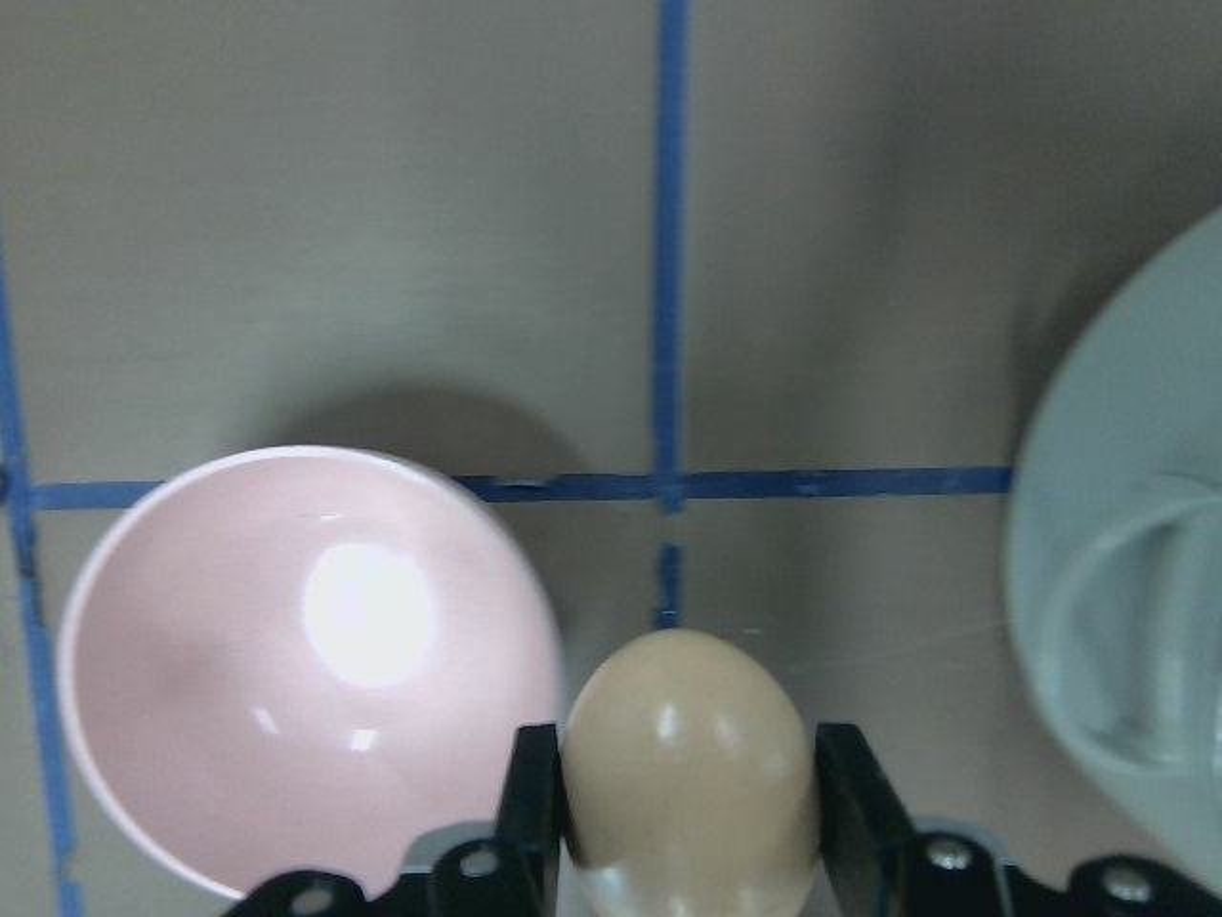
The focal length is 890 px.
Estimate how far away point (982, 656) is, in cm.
33.6
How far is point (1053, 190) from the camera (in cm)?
30.5
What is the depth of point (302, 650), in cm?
32.5
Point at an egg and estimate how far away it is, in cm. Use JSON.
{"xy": [684, 759], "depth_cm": 13.5}
